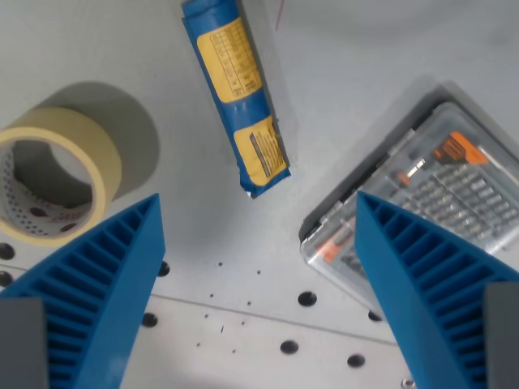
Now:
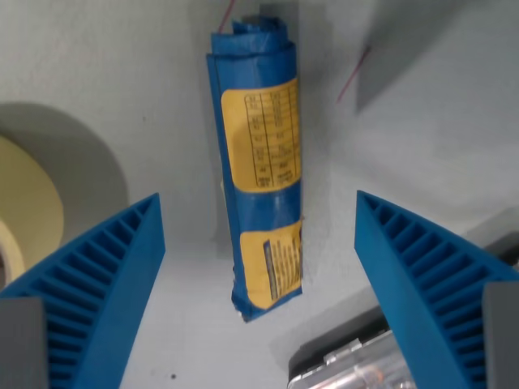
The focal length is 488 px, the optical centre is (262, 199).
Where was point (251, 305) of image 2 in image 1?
[254, 185]
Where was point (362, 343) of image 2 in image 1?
[343, 202]
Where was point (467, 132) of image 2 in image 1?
[369, 29]
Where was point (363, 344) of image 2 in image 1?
[343, 202]
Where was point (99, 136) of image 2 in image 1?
[129, 94]
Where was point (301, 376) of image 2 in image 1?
[307, 239]
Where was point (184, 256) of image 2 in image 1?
[204, 168]
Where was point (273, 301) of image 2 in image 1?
[268, 178]
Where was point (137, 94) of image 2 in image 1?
[146, 58]
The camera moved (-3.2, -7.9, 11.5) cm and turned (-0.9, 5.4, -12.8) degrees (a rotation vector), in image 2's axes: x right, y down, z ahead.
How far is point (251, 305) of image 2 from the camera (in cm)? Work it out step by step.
Same point in image 1: (254, 185)
Lens distortion: small
With the camera's turn undone = (254, 185) rotated by (0.9, -5.4, 12.8) degrees = (212, 171)
Parallax in y = 171 - 305 = -134 px
Pixels from centre = 171 - 199 = -28 px
Depth = (focal length · move down - pixels from centre · move ahead) / parallax = (488 · (-7.9) - (-28) · 11.5) / (-134) = (-3855.2 - (-322)) / (-134) = -3533.2 / (-134) = 26.4 cm
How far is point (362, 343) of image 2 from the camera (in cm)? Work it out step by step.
Same point in image 1: (343, 202)
Lens distortion: small
With the camera's turn undone = (343, 202) rotated by (0.9, -5.4, 12.8) degrees = (295, 207)
Parallax in y = 207 - 343 = -136 px
Pixels from centre = 207 - 199 = 8 px
Depth = (focal length · move down - pixels from centre · move ahead) / parallax = (488 · (-7.9) - 8 · 11.5) / (-136) = (-3855.2 - 92) / (-136) = -3947.2 / (-136) = 29.0 cm
